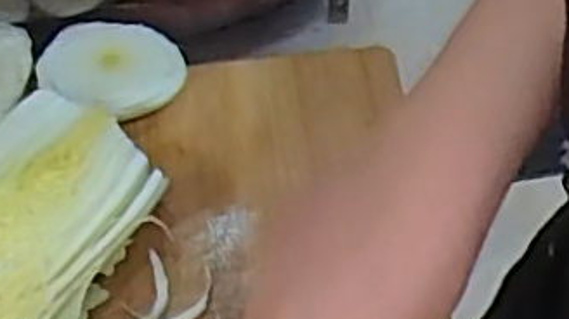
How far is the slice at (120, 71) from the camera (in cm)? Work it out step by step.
Endpoints: (35, 71), (188, 71)
Actual span ≈ 8.7 cm
Apparent span = 188 - 35 = 153 px
Focal length ≈ 980 px
Depth = focal length × actual span / apparent span = 980 × 8.7 / 153 = 55.7 cm
